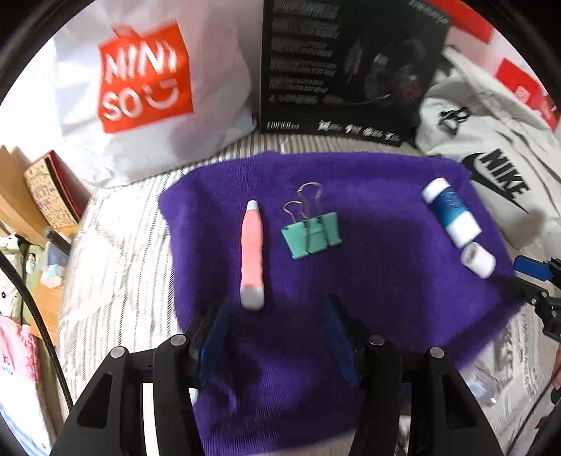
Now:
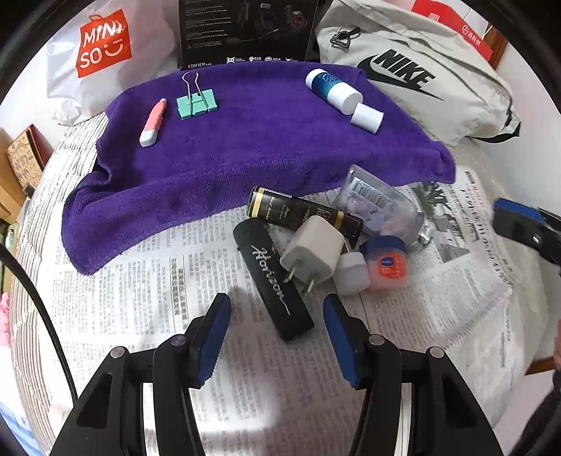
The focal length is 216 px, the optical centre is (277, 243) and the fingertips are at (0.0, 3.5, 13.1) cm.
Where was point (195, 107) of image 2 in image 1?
[313, 242]
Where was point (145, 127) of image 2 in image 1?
[242, 273]
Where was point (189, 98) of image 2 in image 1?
[306, 226]
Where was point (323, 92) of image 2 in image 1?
[443, 218]
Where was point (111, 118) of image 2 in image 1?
[178, 236]
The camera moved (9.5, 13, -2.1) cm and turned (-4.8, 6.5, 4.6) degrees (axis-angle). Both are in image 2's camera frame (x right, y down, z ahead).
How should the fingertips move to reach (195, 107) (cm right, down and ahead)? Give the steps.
In image 1: (313, 242)
Lens distortion: too large to triangulate
Depth by eye ≈ 18.5 cm
Right of the camera ≈ -8.7 cm
Down from the camera ≈ -14.6 cm
Offset = (right, down, depth) − fingertips = (-8.7, -14.6, 18.5) − (0.0, 3.5, 13.1) = (-8.7, -18.1, 5.4) cm
Would closing now pinch that exact spot? no
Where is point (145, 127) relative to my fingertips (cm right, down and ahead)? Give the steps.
In image 1: (242, 273)
Lens distortion: too large to triangulate
Depth by eye ≈ 16.4 cm
Right of the camera ≈ -13.3 cm
Down from the camera ≈ -11.8 cm
Offset = (right, down, depth) − fingertips = (-13.3, -11.8, 16.4) − (0.0, 3.5, 13.1) = (-13.3, -15.3, 3.3) cm
Would closing now pinch that exact spot? no
